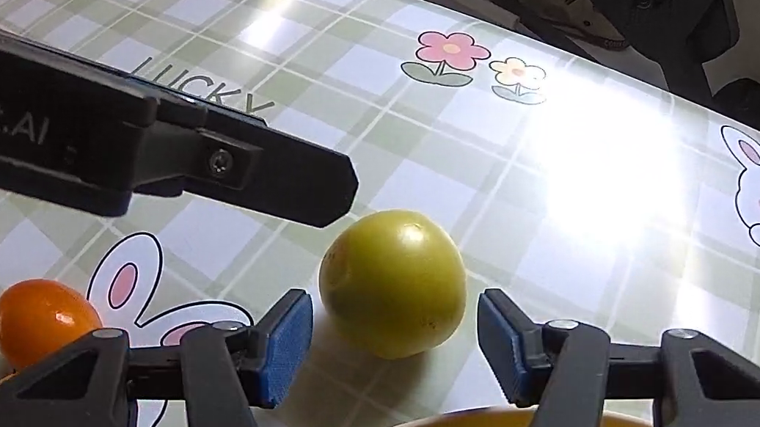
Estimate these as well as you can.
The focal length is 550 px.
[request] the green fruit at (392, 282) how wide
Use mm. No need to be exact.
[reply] About 44 mm, judging by the image.
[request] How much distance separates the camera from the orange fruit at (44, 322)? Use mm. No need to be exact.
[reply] I'd say 145 mm.
